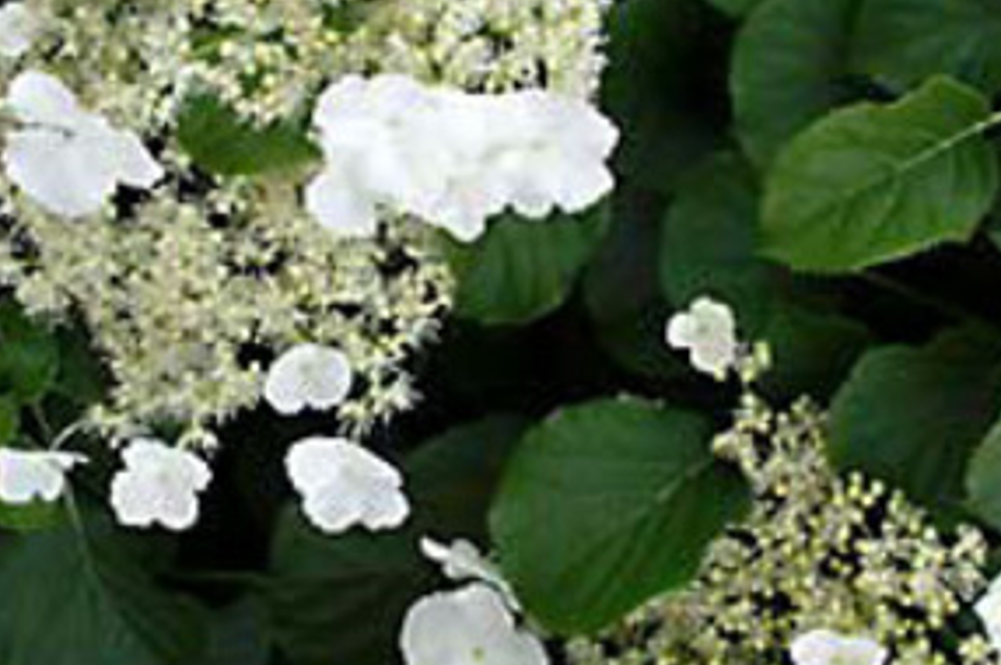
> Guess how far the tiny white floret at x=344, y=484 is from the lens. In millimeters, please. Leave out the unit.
919
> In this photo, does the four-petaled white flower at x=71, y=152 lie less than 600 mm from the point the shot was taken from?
No
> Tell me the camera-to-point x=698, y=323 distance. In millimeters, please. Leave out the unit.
925
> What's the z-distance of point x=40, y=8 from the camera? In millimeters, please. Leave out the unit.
907
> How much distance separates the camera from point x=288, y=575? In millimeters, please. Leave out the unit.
990
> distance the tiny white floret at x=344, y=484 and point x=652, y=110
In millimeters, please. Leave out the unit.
129
